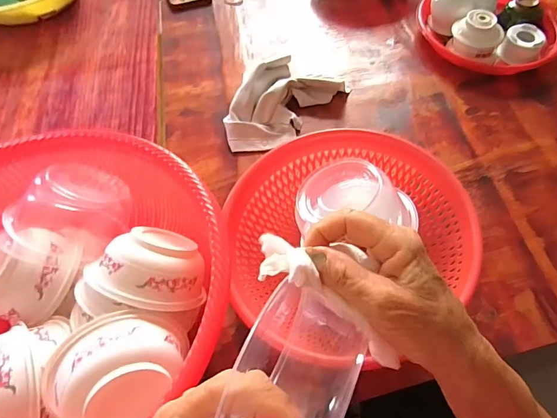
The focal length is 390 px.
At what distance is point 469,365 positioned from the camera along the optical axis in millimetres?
215

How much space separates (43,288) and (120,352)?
0.137 meters

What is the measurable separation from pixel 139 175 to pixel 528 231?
46.6 cm

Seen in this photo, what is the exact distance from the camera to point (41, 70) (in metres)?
0.711

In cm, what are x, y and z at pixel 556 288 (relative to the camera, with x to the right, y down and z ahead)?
(32.6, 9.4, 41.8)

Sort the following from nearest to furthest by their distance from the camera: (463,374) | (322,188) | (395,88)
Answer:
(463,374), (322,188), (395,88)

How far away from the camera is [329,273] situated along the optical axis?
235 millimetres

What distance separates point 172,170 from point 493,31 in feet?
1.773

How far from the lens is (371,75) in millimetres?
626

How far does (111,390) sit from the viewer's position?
341mm

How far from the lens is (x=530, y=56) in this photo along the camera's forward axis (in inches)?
22.75

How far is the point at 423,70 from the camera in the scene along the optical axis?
61.9 centimetres

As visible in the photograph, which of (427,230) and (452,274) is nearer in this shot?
(452,274)

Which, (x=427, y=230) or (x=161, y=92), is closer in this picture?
(x=427, y=230)

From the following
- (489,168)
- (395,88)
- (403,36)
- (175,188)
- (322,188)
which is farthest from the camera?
(403,36)

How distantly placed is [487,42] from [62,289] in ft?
2.210

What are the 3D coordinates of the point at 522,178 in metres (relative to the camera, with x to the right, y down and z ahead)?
(0.336, -0.042, 0.494)

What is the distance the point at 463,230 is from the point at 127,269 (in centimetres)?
32.7

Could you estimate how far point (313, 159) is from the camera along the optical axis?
47.5cm

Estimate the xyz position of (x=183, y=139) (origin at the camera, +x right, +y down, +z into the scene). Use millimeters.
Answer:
(-131, -102, 600)

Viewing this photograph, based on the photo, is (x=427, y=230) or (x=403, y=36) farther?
(x=403, y=36)

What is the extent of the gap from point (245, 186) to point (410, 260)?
0.784 feet

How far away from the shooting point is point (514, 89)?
1.881ft
